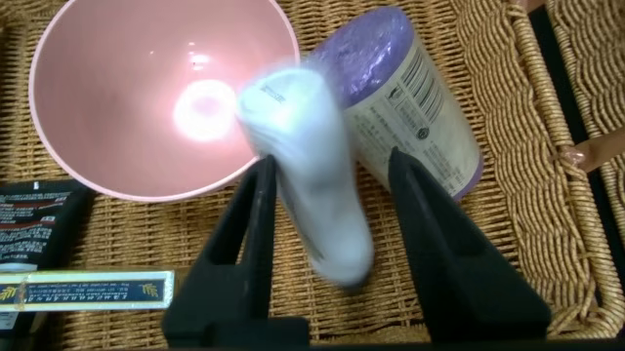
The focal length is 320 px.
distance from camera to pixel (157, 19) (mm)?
Its depth is about 225 millimetres.
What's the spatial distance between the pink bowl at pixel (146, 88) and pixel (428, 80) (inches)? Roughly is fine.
~8 inches
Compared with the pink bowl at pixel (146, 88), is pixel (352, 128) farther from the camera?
No.
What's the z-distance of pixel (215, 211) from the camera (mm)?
It's roughly 228 millimetres from the lens.
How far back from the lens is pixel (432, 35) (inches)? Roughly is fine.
That's 10 inches.
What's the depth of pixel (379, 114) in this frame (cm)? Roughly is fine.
I'd say 14 centimetres.
